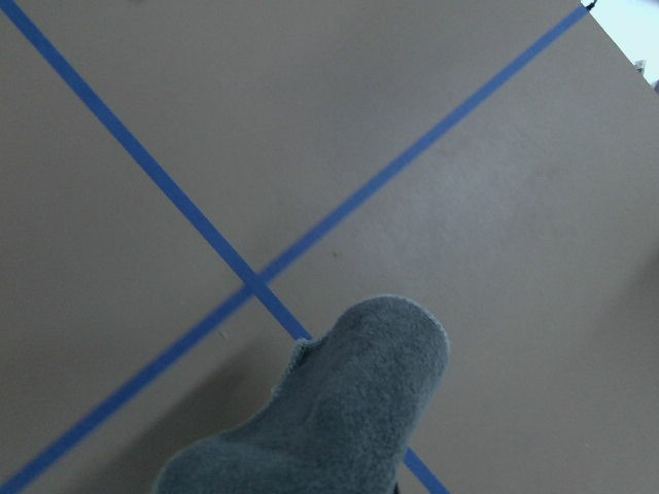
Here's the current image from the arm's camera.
How far does the spot at pixel (33,44) sit from the spot at pixel (296,260) (cm)? Digits only.

22.6

Quick one: depth of the spot at pixel (33,44) (cm)? Digits only.

31.5

what is distance between the spot at pixel (103,394) and the spot at pixel (92,300)
Answer in cm. Digits only.

5.9

In this picture, how far from the camera is the spot at pixel (296,260) (cm)? Digits only.

33.4

